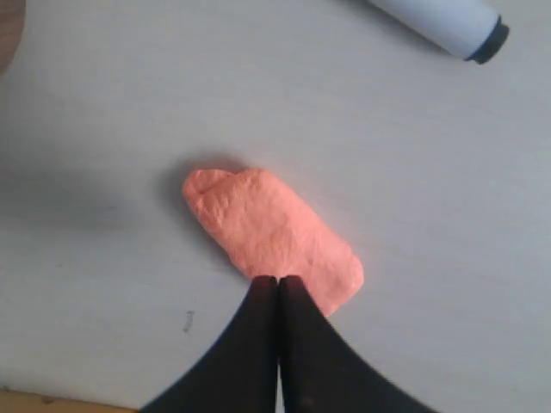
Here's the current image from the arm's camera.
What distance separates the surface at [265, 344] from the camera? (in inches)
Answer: 3.2
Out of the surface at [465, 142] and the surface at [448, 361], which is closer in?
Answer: surface at [465, 142]
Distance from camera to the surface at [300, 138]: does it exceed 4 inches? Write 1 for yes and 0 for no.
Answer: 1
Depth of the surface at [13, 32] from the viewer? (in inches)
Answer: 5.4
